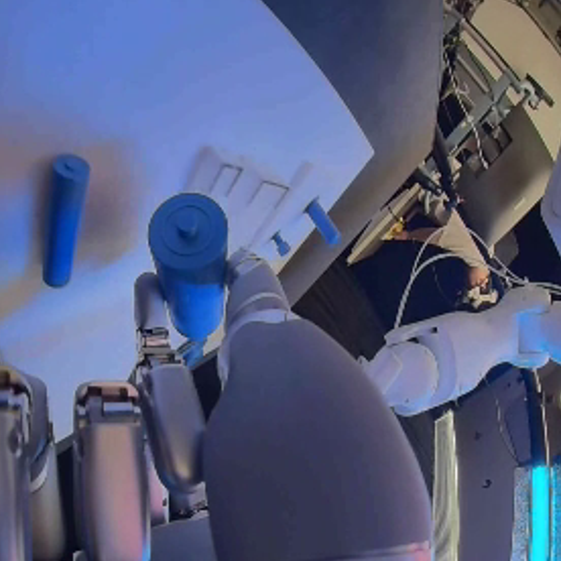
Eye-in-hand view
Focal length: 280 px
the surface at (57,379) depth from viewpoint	15.7 centimeters
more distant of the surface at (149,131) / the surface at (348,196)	The surface at (348,196)
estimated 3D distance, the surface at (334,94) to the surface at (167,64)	14.3 centimeters
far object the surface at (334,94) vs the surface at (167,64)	The surface at (334,94)
